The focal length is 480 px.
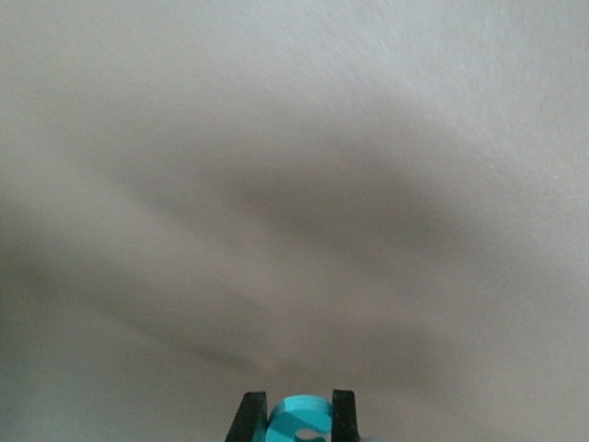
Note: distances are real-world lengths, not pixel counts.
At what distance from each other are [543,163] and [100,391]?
196 mm

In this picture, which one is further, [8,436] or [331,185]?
[8,436]

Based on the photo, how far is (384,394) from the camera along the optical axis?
189 mm

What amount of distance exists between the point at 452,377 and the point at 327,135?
107 millimetres

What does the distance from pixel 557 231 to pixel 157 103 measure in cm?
14.9

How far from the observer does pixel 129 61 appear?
16.8cm

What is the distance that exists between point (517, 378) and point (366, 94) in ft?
0.409

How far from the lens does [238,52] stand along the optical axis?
0.163 metres

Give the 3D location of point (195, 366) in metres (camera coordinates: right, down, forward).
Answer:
(-0.040, 0.059, 0.196)

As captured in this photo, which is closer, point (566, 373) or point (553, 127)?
point (553, 127)

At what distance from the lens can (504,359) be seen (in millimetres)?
180

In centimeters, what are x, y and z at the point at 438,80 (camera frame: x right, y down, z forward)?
(4.8, -4.7, 15.7)

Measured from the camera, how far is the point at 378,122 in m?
0.163

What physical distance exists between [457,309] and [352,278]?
4.2cm

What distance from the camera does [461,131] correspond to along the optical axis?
0.161m

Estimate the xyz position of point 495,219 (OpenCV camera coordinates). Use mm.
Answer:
(72, -1, 167)

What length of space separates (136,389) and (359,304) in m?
0.101

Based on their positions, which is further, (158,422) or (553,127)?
(158,422)

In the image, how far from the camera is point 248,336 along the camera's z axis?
19.0cm

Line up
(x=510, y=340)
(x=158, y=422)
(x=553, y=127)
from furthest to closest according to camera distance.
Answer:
(x=158, y=422), (x=510, y=340), (x=553, y=127)

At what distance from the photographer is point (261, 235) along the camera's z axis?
178 millimetres

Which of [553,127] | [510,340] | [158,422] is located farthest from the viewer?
[158,422]

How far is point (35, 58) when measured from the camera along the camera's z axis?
17.1 cm
